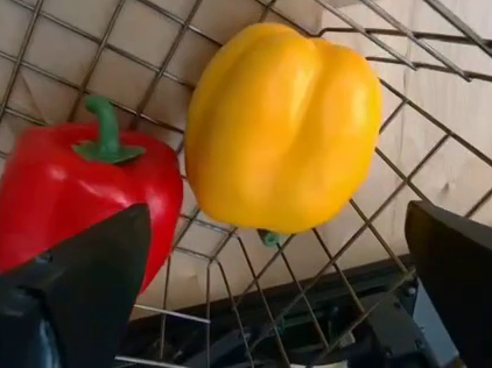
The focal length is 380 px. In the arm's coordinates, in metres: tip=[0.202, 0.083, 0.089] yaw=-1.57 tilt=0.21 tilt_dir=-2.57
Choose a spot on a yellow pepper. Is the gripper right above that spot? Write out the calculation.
Yellow pepper: at (282, 127)
Going straight down, the gripper lands at: (259, 167)
Gap right in the image ≈ 0.009 m
Gap up in the image ≈ 0.014 m
Image right, in the arm's axes = (cos(yaw), sin(yaw)) = (cos(-1.57), sin(-1.57)) = (0.001, -1.000)
Image up, in the arm's axes = (-sin(yaw), cos(yaw)) = (1.000, 0.001)
Move = gap right × image right + gap up × image up = 0.009 × (0.001, -1.000) + 0.014 × (1.000, 0.001) = (0.014, -0.009) m
Goal = tip + move = (0.202, 0.083) + (0.014, -0.009) = (0.216, 0.074) m
Length of the move = √(0.014² + (-0.009)²) = 0.017 m
Lined up (within 0.02 m)? 0.017 < 0.02, so yes
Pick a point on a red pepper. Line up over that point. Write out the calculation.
Red pepper: at (82, 196)
Going straight down, the gripper lands at: (259, 167)
Gap right in the image ≈ -0.061 m
Gap up in the image ≈ -0.005 m
Image right, in the arm's axes = (cos(yaw), sin(yaw)) = (cos(-1.57), sin(-1.57)) = (0.001, -1.000)
Image up, in the arm's axes = (-sin(yaw), cos(yaw)) = (1.000, 0.001)
Move = gap right × image right + gap up × image up = -0.061 × (0.001, -1.000) + (-0.005) × (1.000, 0.001) = (-0.005, 0.061) m
Goal = tip + move = (0.202, 0.083) + (-0.005, 0.061) = (0.197, 0.144) m
Length of the move = √((-0.005)² + 0.061²) = 0.061 m
Lined up already (within 0.02 m)? 0.061 ≥ 0.02, so no
